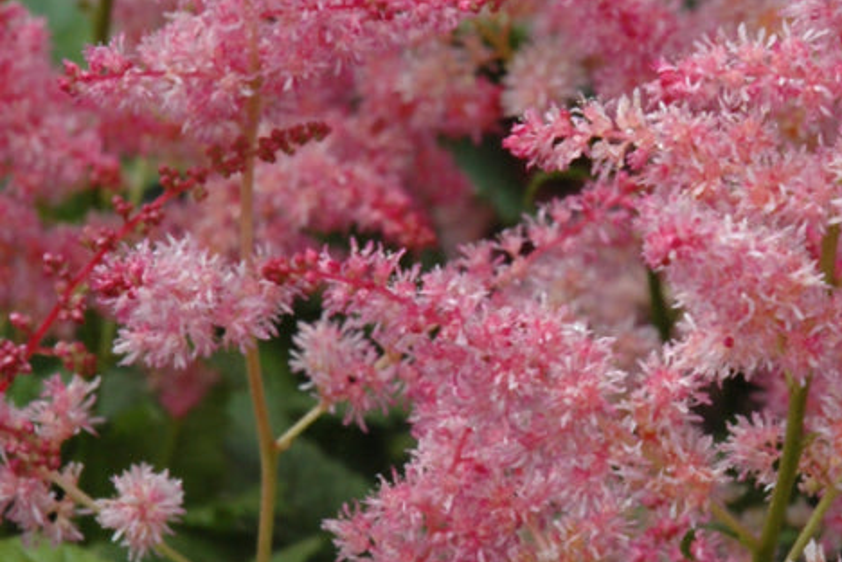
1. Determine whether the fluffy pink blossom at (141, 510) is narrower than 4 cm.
yep
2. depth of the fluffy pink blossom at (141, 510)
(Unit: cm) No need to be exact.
The estimated depth of the fluffy pink blossom at (141, 510) from the camera is 61 cm.
